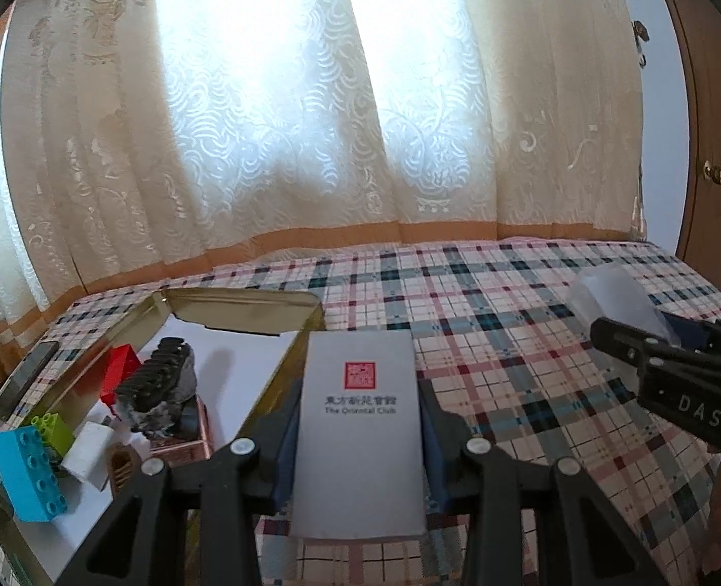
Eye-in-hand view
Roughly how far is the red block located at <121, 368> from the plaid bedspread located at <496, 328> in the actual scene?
About 0.320 m.

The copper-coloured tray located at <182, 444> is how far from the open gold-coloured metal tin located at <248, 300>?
About 0.137 m.

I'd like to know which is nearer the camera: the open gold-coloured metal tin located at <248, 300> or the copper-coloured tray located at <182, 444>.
The copper-coloured tray.

